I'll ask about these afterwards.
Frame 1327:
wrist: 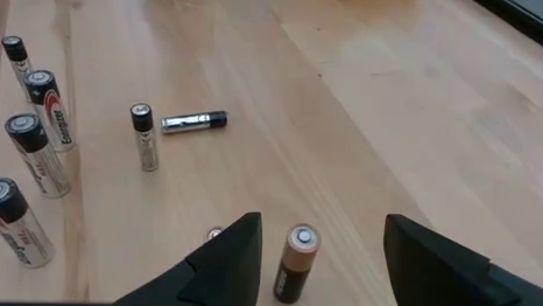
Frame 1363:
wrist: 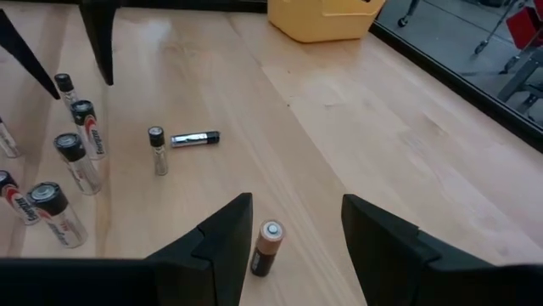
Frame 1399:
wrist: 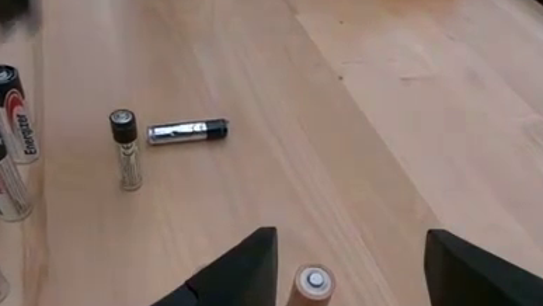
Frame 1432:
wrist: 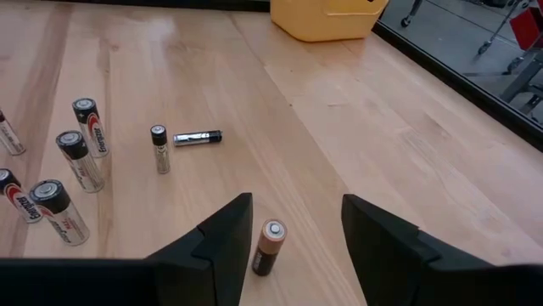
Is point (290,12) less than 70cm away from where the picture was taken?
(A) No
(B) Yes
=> B
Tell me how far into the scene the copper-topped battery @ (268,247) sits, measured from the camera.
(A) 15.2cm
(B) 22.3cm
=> A
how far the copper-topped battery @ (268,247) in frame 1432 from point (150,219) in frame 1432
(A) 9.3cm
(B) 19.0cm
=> A
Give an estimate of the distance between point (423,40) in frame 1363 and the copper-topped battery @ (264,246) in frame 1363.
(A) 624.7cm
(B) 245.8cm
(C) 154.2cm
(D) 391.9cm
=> D
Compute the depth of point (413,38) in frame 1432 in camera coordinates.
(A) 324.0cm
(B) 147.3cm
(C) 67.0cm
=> A
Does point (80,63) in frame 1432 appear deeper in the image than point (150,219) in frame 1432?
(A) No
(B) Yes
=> B
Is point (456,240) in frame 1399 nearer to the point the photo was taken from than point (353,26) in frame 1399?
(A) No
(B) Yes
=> B
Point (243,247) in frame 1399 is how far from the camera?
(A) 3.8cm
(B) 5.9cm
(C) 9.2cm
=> C
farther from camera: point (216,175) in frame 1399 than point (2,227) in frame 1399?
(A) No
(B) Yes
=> B
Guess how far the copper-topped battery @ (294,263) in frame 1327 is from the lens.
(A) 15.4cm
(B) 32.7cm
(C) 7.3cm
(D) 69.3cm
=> A
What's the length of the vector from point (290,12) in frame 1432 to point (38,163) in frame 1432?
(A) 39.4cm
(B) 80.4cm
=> A
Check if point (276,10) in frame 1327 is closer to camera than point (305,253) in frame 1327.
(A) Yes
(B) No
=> B
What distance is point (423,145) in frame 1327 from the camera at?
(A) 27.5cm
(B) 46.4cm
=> A
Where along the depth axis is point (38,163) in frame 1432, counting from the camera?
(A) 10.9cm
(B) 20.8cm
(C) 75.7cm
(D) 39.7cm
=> B
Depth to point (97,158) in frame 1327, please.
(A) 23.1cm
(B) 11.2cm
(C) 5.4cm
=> A
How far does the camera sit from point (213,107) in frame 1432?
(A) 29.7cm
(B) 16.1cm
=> A
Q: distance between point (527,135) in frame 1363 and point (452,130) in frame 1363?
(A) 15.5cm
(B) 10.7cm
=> B
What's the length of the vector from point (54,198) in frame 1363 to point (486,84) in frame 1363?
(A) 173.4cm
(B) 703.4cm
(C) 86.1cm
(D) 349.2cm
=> D
